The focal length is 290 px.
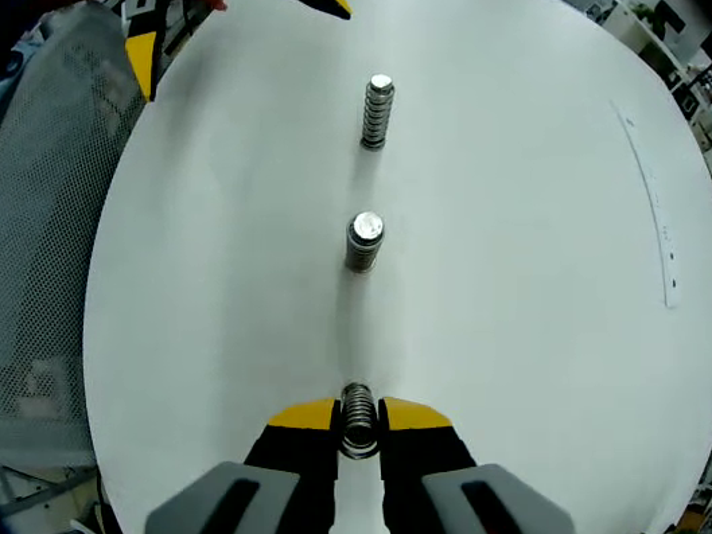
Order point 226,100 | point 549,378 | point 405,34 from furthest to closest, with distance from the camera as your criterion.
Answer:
point 405,34 → point 226,100 → point 549,378

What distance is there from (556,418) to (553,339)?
0.207 ft

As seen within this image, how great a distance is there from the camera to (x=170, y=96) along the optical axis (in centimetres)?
19.5

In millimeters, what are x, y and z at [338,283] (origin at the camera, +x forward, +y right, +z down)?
(165, -10, 9)

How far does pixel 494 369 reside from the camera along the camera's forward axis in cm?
15.6

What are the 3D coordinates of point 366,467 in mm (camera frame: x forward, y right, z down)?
(142, 6, 123)

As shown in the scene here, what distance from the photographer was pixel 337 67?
20.2 cm

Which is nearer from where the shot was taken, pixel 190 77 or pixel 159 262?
pixel 159 262

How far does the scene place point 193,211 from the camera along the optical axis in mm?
171

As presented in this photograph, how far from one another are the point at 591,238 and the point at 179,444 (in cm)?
35.3

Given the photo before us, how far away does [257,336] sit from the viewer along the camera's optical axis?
0.157 metres

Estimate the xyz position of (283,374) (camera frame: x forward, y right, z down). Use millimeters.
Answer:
(153, -42, 62)

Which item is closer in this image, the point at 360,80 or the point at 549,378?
the point at 549,378

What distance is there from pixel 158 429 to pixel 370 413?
159 millimetres

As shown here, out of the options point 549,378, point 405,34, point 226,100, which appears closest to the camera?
point 549,378

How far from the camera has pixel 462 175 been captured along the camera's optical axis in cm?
18.2

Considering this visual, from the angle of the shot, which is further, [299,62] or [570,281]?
[299,62]

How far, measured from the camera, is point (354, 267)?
158mm

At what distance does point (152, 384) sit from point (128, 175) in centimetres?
17.1

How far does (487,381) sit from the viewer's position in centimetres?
15.5

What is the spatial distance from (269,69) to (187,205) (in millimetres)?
142

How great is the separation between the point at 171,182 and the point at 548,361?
0.304 metres

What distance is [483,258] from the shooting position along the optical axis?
17.1 centimetres
